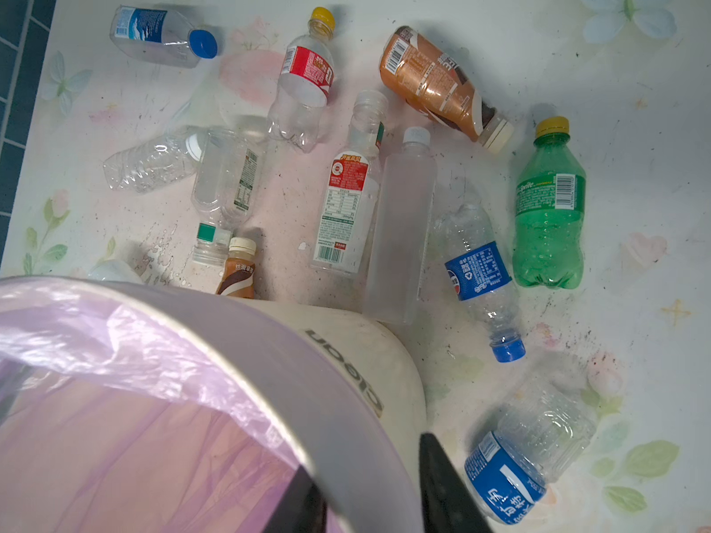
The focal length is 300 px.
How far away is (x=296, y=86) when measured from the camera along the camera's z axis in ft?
1.22

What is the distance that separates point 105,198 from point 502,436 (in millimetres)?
655

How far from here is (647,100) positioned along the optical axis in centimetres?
31.8

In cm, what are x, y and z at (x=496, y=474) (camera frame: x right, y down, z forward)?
(13.2, 18.2, 26.6)

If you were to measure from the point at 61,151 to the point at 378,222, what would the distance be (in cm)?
58.8

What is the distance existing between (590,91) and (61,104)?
812 mm

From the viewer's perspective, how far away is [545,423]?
0.30 metres

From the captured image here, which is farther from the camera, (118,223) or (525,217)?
(118,223)

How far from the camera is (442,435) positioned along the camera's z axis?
0.34 metres

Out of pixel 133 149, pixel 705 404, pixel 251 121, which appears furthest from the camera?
pixel 133 149

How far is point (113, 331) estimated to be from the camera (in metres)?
0.10

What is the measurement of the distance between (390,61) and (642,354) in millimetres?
396

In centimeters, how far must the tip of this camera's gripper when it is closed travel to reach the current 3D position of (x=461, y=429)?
30.0

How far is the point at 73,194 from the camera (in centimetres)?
53.5

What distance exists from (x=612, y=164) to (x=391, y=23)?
1.030 ft

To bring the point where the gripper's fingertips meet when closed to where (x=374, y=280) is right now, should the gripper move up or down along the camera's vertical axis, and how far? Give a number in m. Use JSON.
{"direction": "up", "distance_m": 0.038}

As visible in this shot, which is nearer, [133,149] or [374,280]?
[374,280]

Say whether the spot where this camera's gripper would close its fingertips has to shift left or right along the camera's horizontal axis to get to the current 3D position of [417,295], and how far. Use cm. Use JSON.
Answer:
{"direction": "right", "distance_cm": 6.6}

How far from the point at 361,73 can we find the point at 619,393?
466mm

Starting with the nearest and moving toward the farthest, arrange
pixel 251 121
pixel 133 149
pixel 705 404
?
pixel 705 404
pixel 251 121
pixel 133 149

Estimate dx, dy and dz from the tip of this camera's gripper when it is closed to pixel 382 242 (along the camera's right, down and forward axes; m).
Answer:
(0.027, -0.078, 0.239)

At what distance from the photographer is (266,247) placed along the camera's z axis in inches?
16.78

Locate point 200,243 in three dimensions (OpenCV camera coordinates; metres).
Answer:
(-0.200, -0.027, 0.402)

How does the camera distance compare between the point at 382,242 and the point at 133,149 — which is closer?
the point at 382,242

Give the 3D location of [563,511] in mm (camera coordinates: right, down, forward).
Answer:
(225, 248, 303)

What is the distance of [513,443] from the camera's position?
279 mm

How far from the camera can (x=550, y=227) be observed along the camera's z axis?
0.924ft
